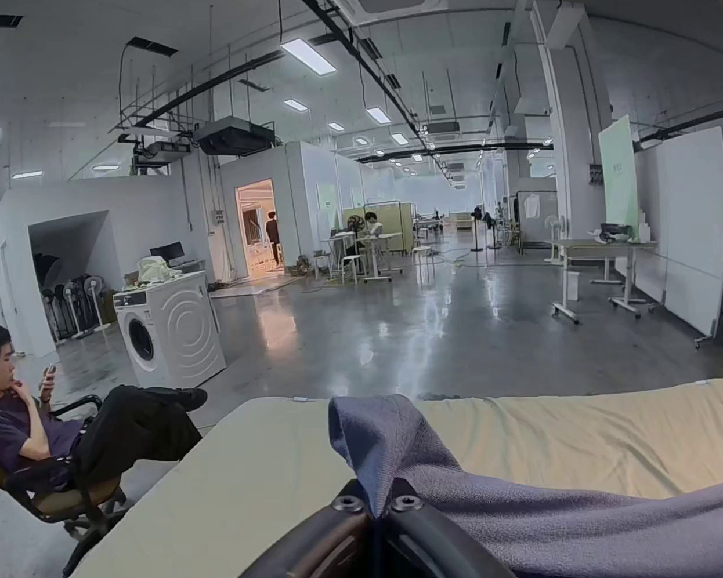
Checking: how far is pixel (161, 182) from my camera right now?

21.7 feet

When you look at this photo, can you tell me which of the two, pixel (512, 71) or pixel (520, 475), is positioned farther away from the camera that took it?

pixel (512, 71)

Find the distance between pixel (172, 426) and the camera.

3.3 feet

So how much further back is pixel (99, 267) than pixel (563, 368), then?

12.3 feet

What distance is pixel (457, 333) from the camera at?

9.3 feet

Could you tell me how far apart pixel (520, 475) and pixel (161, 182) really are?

27.4 feet

